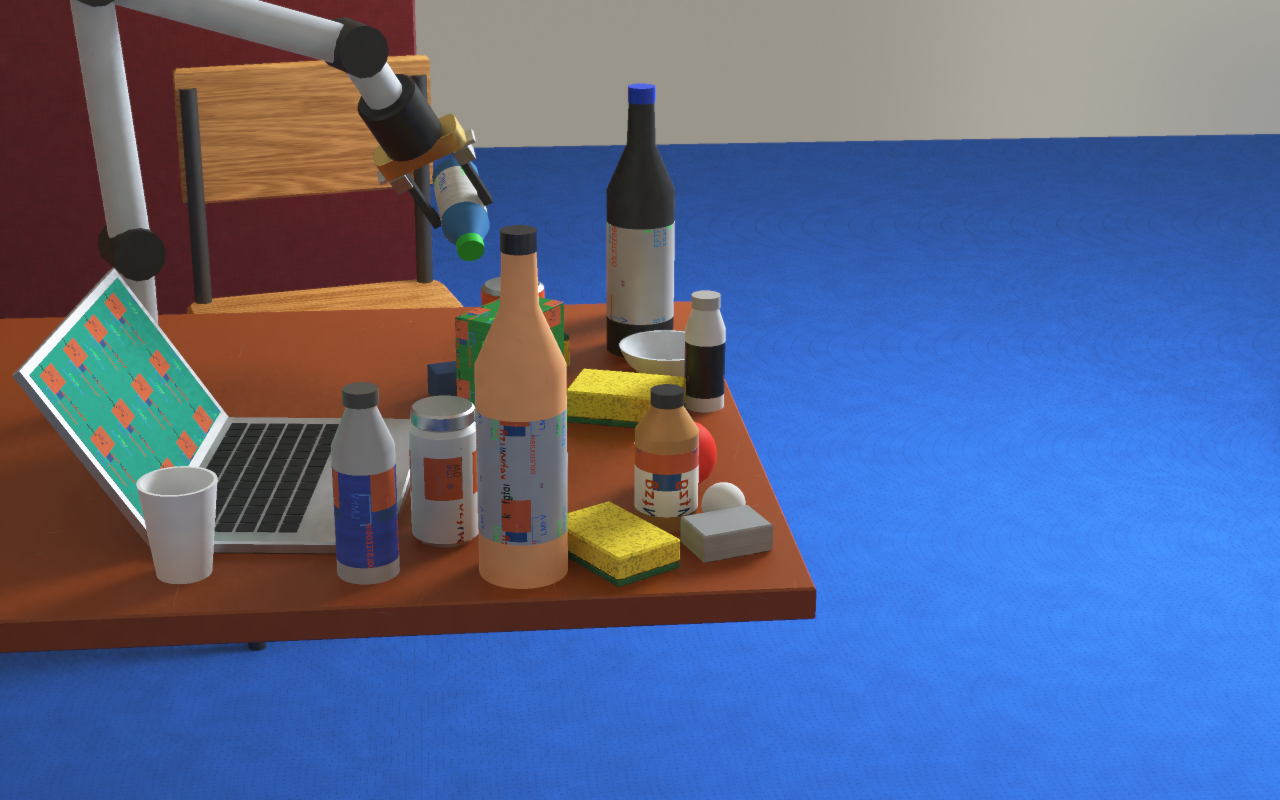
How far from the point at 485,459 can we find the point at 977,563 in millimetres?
1945

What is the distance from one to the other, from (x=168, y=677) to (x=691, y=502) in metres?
1.50

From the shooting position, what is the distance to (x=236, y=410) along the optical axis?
6.662 feet

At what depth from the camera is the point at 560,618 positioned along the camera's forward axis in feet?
5.34

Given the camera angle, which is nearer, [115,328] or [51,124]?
[115,328]

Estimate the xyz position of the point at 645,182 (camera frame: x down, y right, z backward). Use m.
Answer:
(-0.238, 0.006, -2.131)

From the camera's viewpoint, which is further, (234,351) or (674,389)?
(234,351)

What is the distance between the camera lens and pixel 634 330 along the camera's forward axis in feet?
7.16

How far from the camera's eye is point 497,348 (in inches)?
62.18

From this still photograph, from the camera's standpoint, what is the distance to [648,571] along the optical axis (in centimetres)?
165.7

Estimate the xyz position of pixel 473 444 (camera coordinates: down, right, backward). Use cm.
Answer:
(3.9, -14.4, -169.2)

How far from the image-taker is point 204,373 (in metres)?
2.14

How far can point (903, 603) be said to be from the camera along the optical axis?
10.677 feet

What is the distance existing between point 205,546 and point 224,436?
30.5cm

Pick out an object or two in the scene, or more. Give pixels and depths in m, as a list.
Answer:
- bowl [656, 352]: 2.175 m
- laptop [176, 421]: 1.863 m

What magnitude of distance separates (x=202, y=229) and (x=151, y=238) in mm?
1271

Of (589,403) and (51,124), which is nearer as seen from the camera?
(589,403)

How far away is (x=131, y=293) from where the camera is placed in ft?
6.33
